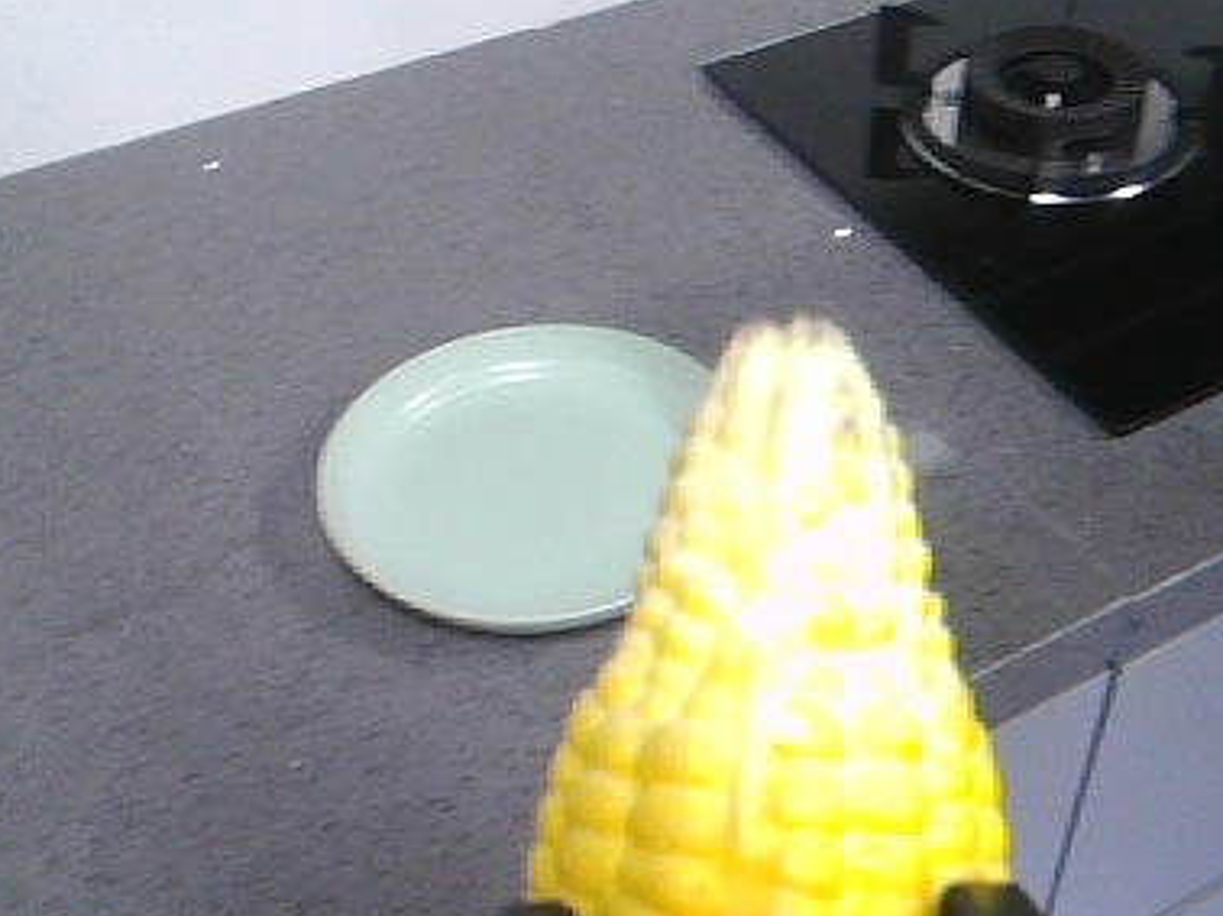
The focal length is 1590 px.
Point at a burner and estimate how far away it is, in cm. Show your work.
Location: (1046, 114)
Edges: (907, 114), (1185, 114)
Span in pixels = 1185 − 907 = 278 px
Physical span ≈ 16.3 cm
Distance from the camera = focal length × physical span ÷ span in pixels = 1590 × 16.3 ÷ 278 = 93.2 cm
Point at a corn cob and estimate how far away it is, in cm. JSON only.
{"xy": [774, 788], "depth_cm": 11.3}
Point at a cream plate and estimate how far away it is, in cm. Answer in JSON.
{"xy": [493, 474], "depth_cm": 74.6}
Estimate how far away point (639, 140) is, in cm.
95.3
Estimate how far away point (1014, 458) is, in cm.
76.7
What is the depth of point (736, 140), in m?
0.953
